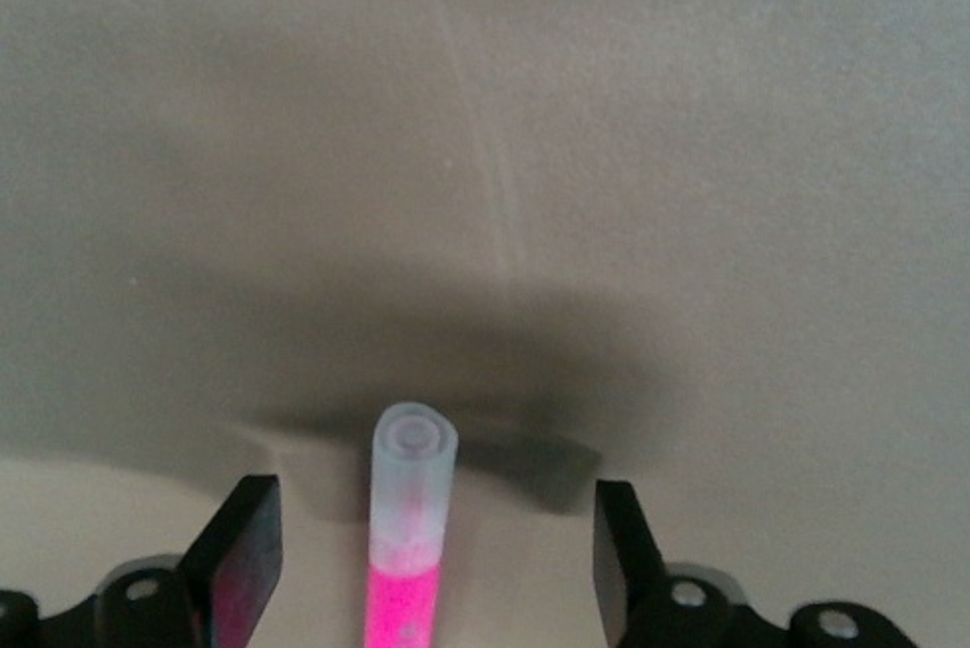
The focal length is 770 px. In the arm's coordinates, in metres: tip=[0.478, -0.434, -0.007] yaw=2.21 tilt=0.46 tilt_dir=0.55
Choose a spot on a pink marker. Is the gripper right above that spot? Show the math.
Pink marker: at (413, 443)
Spot straight below the gripper: (435, 546)
Gap right in the picture ≈ -0.002 m
Gap up in the picture ≈ 0.035 m
Picture right, in the arm's axes = (cos(yaw), sin(yaw)) = (cos(2.21), sin(2.21)) = (-0.597, 0.803)
Picture up, in the arm's axes = (-sin(yaw), cos(yaw)) = (-0.803, -0.597)
Move = gap right × picture right + gap up × picture up = -0.002 × (-0.597, 0.803) + 0.035 × (-0.803, -0.597) = (-0.027, -0.023) m
Goal = tip + move = (0.478, -0.434) + (-0.027, -0.023) = (0.451, -0.457) m
Distance to move = √((-0.027)² + (-0.023)²) = 0.035 m
Lined up (within 0.02 m)? 0.035 ≥ 0.02, so no
